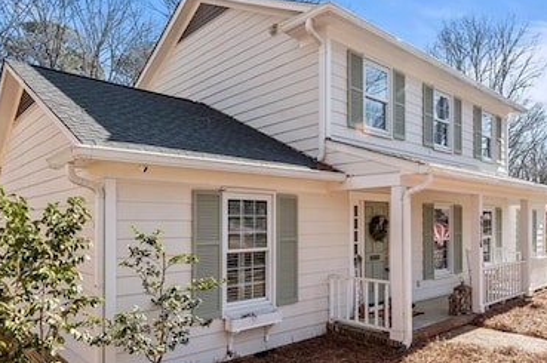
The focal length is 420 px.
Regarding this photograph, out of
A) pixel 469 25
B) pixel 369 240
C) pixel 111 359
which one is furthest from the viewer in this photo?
pixel 469 25

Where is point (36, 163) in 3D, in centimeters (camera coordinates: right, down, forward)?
(-392, -27, 697)

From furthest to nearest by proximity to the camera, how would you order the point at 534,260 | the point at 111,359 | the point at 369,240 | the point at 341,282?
the point at 534,260 → the point at 369,240 → the point at 341,282 → the point at 111,359

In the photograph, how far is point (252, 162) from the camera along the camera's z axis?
5.63 meters

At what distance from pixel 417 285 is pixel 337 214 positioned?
336 cm

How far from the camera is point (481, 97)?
11185 mm

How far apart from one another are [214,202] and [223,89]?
415 centimetres

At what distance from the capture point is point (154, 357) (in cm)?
442

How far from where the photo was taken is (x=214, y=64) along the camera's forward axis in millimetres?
9302

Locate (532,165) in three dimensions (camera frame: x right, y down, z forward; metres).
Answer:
(17.42, -1.01, 28.52)

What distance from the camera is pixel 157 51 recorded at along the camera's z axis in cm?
1066

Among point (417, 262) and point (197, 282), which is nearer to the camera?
point (197, 282)

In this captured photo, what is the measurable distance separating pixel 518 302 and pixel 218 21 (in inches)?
350

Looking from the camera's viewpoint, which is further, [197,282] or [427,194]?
[427,194]

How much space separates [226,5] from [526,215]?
8.07m

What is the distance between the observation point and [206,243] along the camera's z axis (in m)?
5.36

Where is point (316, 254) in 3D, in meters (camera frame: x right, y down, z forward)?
(0.69, 1.18, 6.69)

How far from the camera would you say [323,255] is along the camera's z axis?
6.82m

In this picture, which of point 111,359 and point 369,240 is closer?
point 111,359

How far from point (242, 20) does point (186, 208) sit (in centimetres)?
482

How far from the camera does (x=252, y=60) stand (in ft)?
27.5

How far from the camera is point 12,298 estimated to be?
3249 mm

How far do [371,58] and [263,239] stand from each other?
4134 millimetres
